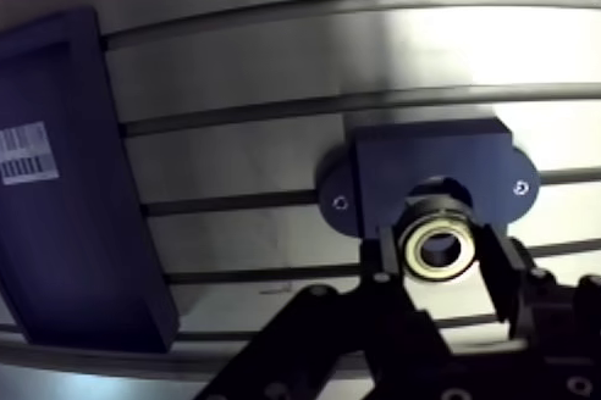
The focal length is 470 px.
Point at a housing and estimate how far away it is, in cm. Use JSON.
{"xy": [392, 165], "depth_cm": 21.9}
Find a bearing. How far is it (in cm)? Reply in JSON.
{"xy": [439, 246], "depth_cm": 17.9}
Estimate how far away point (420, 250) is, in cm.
17.8
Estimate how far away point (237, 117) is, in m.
0.238
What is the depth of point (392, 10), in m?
0.209
